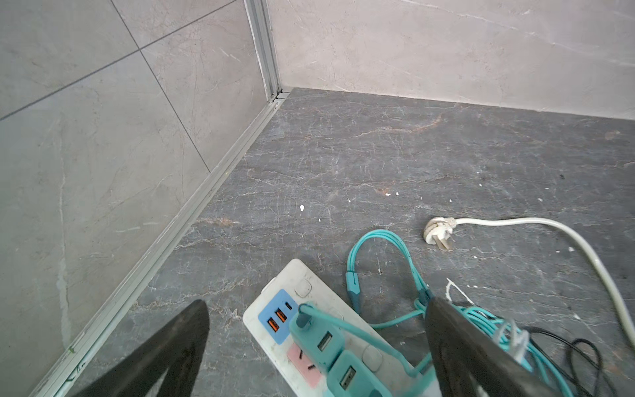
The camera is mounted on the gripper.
In this wrist-cam shot, is the white power strip at pixel 296,279 right of the fingers? -> No
How far across, left or right, is the white plug at pixel 440,228 from the jaws? Tell me briefly. -> My estimate is 5.8 inches right.
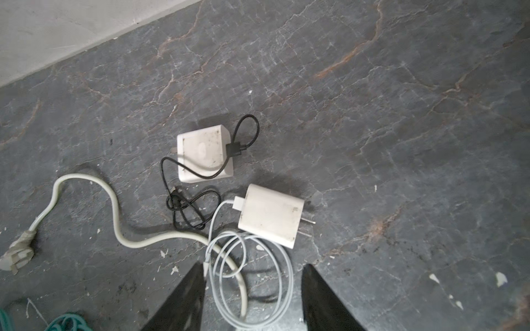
In this wrist-cam shot, is the white adapter at pixel 271,210 right of the fingers? -> Yes
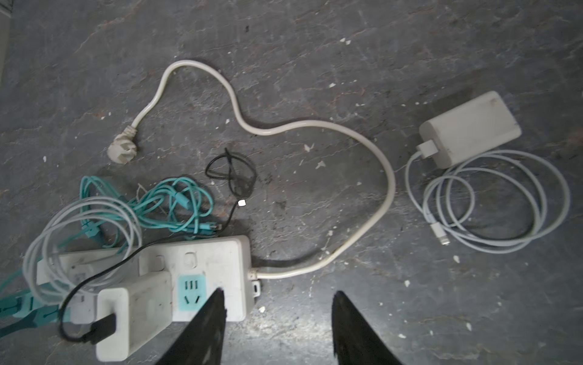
In this wrist-cam shot, is the plug at pixel 122,150 right of the fingers? -> No
